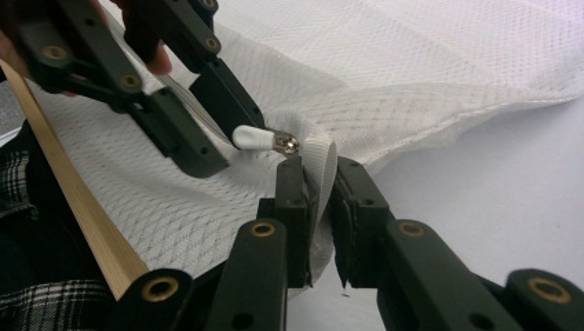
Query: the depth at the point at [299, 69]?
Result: 9.4in.
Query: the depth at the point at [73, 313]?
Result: 8.4in.
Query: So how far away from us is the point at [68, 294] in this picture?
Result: 8.6in.
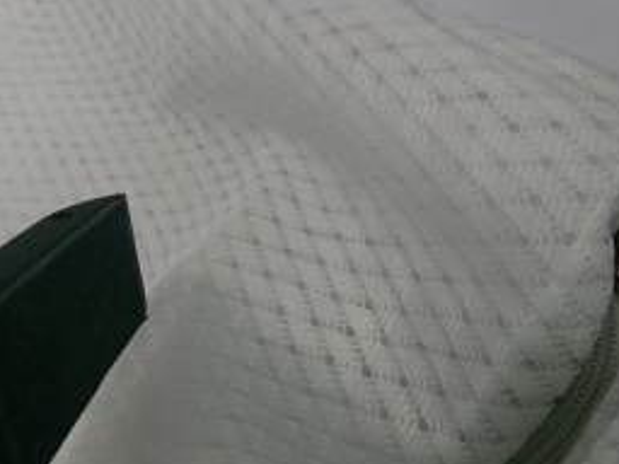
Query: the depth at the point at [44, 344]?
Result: 2.7in.
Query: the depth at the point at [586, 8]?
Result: 8.7in.
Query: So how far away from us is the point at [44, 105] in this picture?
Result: 7.5in.
